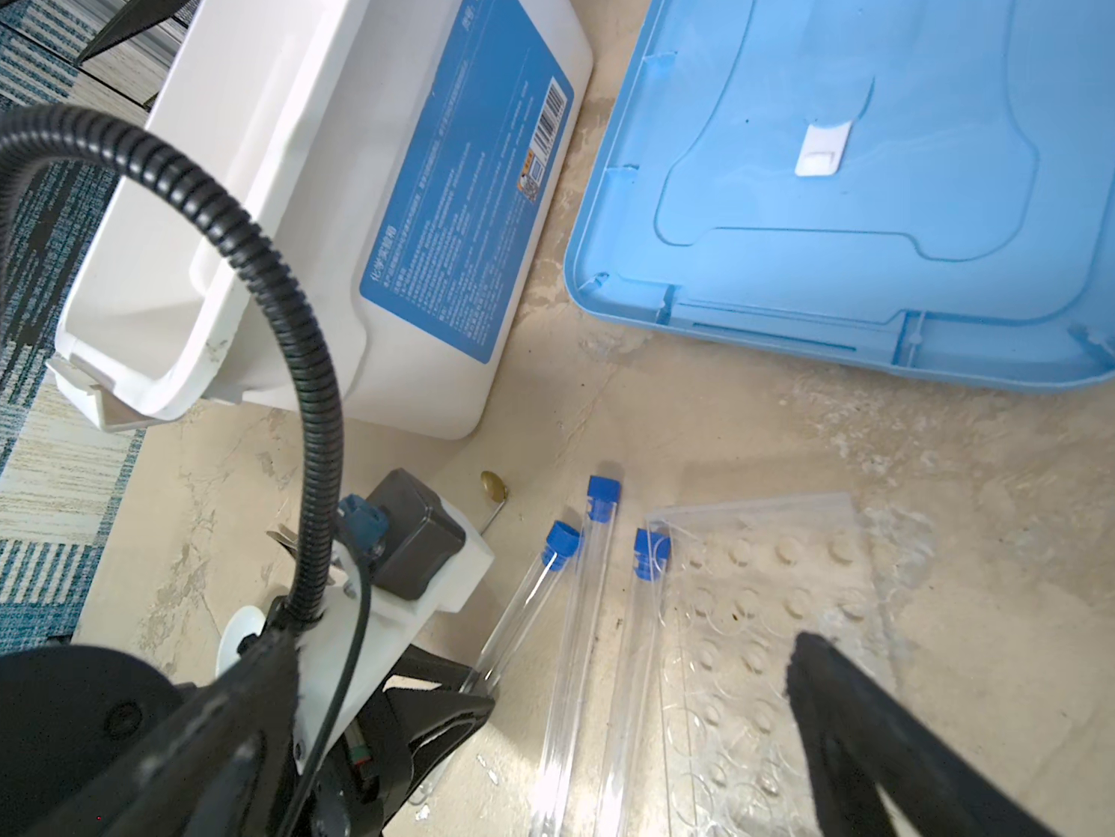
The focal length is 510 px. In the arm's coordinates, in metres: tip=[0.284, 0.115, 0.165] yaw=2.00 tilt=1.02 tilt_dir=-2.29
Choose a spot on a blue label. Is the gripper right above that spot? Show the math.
Blue label: at (459, 221)
Going straight down, the gripper lands at: (743, 644)
Error right in the image ≈ -0.096 m
Error up in the image ≈ 0.194 m
Image right, in the arm's axes = (cos(yaw), sin(yaw)) = (cos(2.00), sin(2.00)) = (-0.416, 0.909)
Image up, in the arm's axes = (-sin(yaw), cos(yaw)) = (-0.909, -0.416)
Move = error right * image right + error up * image up = -0.096 * (-0.416, 0.909) + 0.194 * (-0.909, -0.416) = (-0.136, -0.168) m
Goal = tip + move = (0.284, 0.115) + (-0.136, -0.168) = (0.148, -0.053) m
Distance to move = sqrt((-0.136)^2 + (-0.168)^2) = 0.216 m
Lined up (within 0.02 m)? 0.216 >= 0.02, so no
